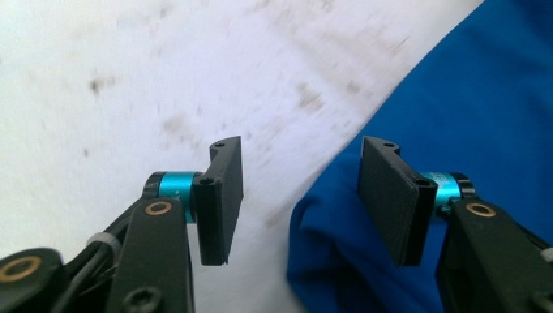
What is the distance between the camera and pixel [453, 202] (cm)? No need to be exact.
Around 7 cm.
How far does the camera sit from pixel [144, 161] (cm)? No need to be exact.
Around 13 cm.
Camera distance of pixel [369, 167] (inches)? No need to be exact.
4 in.
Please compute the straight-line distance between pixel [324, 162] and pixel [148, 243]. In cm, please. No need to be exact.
10 cm or so.
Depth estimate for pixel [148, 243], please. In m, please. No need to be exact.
Close to 0.06 m.
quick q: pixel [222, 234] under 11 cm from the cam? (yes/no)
Yes.
